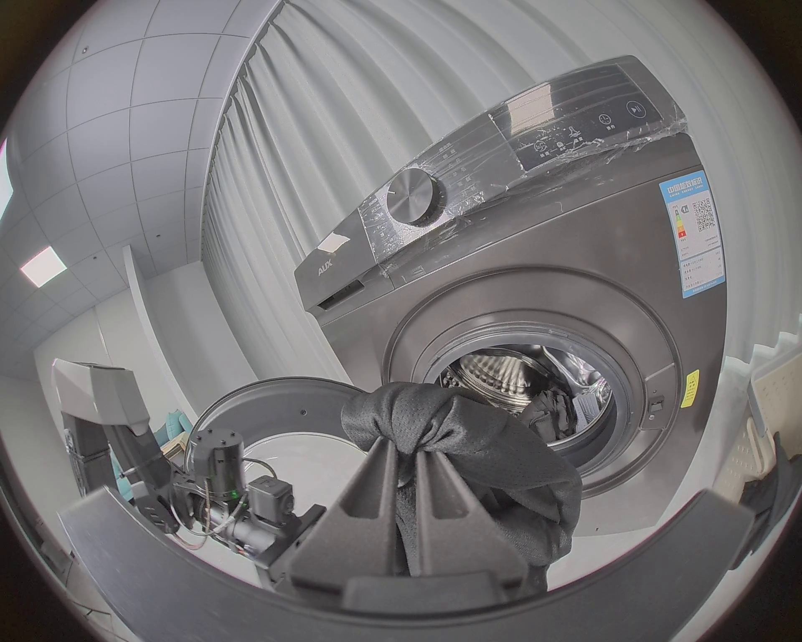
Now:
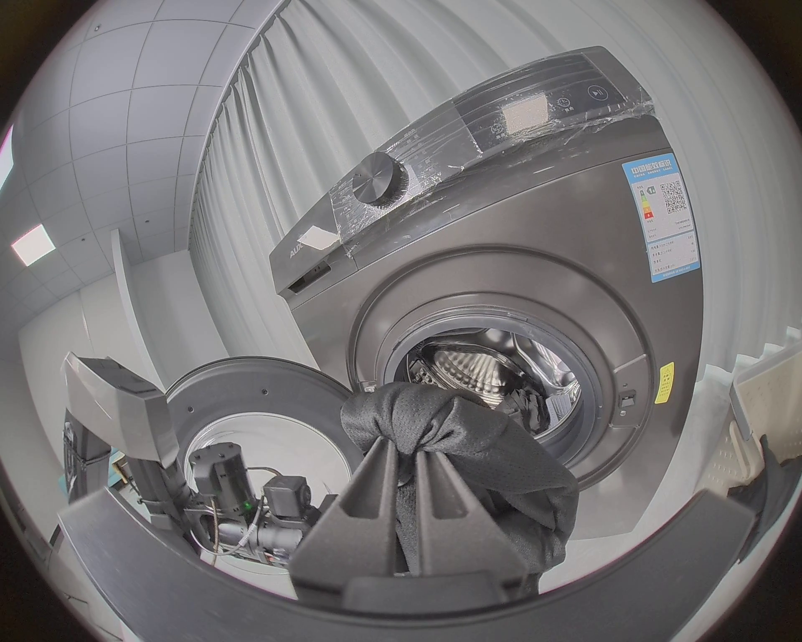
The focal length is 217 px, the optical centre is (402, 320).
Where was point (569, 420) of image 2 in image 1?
[600, 423]
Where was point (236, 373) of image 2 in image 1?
[273, 396]
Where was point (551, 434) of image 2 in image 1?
[581, 436]
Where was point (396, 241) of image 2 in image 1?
[436, 261]
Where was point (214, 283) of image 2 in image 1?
[230, 292]
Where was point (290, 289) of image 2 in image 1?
[319, 306]
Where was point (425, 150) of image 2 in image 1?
[464, 167]
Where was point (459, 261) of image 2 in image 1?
[501, 280]
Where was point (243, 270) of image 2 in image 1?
[258, 278]
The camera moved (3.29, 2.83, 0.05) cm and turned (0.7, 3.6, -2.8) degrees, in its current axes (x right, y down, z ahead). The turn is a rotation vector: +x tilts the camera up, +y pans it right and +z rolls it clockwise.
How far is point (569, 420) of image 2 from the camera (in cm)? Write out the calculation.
In image 1: (600, 423)
Lens distortion: too large to triangulate
Depth ~ 28.0 cm
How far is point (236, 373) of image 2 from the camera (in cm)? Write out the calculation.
In image 1: (273, 396)
Lens distortion: too large to triangulate
Depth ~ 27.6 cm
